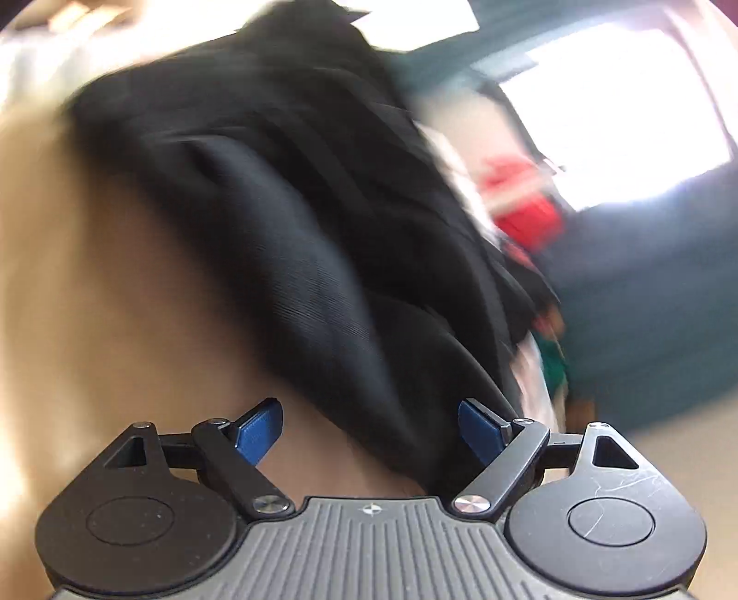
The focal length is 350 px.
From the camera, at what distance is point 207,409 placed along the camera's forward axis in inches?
5.52

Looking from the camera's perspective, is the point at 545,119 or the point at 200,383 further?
the point at 545,119

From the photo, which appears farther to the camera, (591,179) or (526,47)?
(591,179)

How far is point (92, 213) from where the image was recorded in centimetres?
11.1

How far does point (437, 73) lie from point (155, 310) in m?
1.762

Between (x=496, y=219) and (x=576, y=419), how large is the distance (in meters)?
1.206

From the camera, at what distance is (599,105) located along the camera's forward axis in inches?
48.63

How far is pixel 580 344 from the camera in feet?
5.438

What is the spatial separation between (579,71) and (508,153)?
2.251 ft

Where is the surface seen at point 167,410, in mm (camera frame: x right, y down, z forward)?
(-88, 38, 125)

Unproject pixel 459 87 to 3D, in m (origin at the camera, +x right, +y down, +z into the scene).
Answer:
(0.441, -1.195, 1.422)

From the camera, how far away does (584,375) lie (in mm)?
1696

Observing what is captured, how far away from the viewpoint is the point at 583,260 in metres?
1.465

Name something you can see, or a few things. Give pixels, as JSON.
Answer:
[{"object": "black ribbed garment", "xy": [295, 222]}]

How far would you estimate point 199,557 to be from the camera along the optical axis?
0.136ft

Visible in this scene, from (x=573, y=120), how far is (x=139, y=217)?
6.401ft

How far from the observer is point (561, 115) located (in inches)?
53.61
